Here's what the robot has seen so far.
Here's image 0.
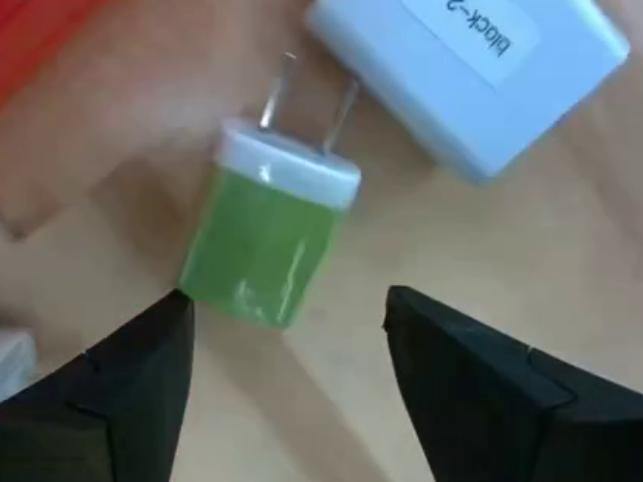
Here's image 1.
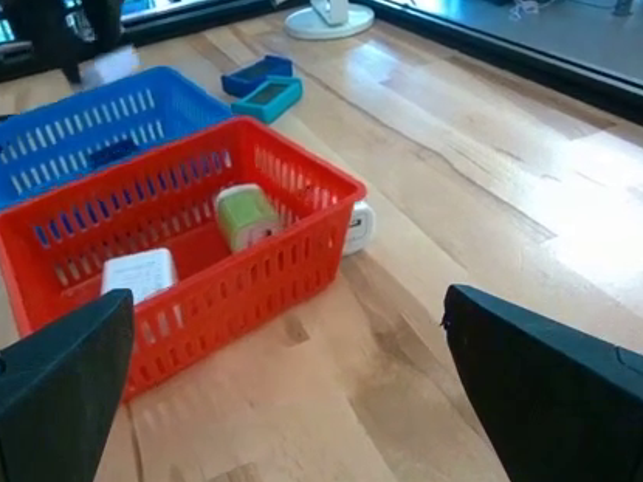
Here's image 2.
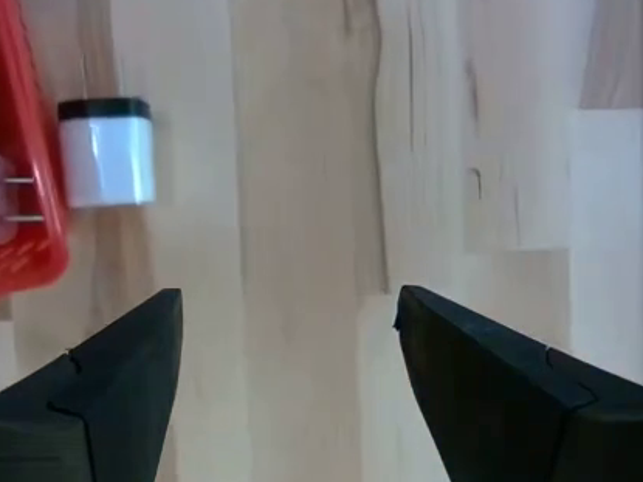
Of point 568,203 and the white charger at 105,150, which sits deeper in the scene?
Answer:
point 568,203
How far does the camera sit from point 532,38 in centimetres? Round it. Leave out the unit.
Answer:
21
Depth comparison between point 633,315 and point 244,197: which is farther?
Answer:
point 633,315
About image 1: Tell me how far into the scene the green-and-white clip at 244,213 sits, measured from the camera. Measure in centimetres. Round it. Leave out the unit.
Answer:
27
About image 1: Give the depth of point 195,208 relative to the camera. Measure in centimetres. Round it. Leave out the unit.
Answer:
31
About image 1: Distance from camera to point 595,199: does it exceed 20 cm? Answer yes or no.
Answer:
Yes.
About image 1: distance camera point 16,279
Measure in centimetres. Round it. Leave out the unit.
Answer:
20
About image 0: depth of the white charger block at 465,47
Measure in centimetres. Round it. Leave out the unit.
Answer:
10
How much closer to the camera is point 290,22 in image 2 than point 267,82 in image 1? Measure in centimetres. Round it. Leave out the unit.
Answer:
26
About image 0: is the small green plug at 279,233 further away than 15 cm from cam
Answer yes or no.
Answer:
No.
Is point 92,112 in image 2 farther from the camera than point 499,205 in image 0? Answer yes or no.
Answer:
Yes.
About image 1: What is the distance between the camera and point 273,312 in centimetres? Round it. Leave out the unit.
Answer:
25
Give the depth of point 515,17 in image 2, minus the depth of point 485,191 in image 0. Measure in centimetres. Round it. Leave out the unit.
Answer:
8
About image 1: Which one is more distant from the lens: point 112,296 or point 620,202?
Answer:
point 620,202
